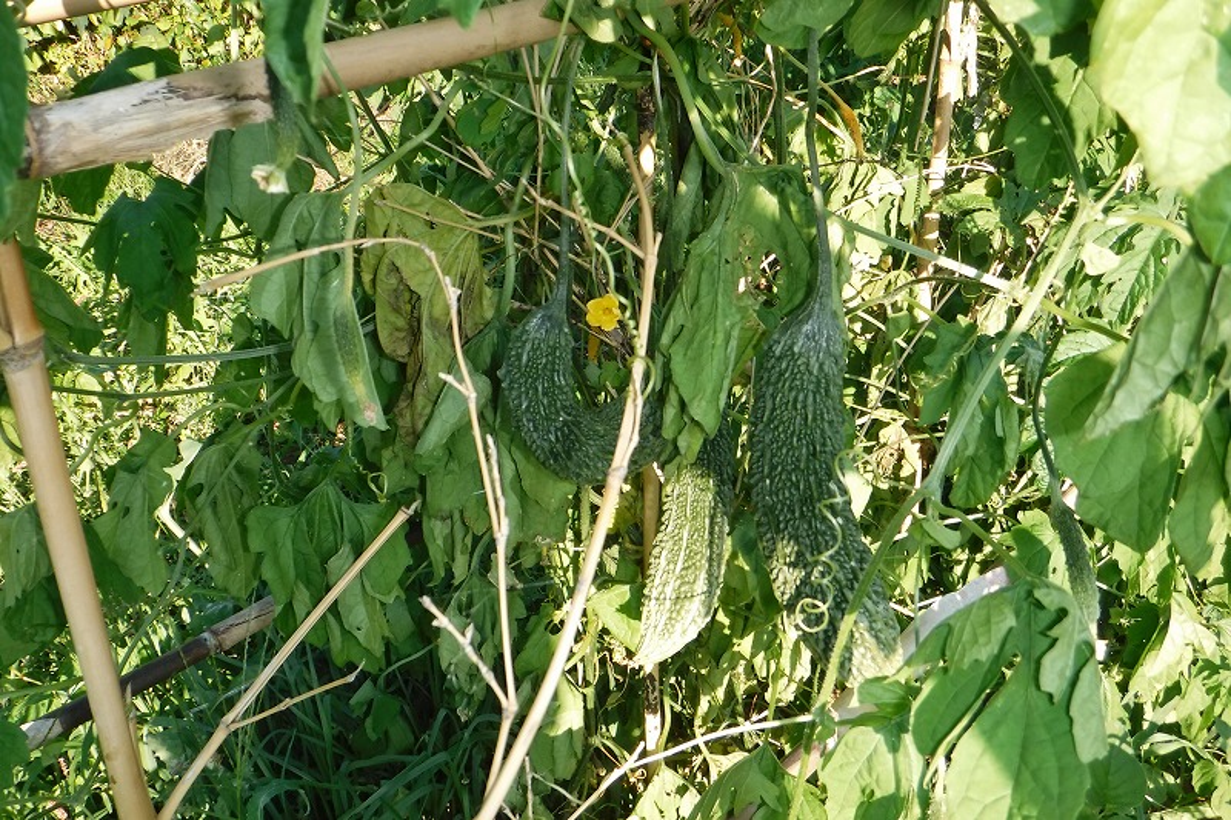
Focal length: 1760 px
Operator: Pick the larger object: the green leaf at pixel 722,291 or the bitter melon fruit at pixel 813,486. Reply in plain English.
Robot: Larger one: the bitter melon fruit.
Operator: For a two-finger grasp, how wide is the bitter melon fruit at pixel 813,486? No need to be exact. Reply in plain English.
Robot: Best guess: 2 inches.
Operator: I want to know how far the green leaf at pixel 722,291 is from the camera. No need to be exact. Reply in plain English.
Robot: Its depth is about 39 inches.
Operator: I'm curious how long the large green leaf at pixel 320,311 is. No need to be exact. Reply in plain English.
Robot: Probably 5 inches.
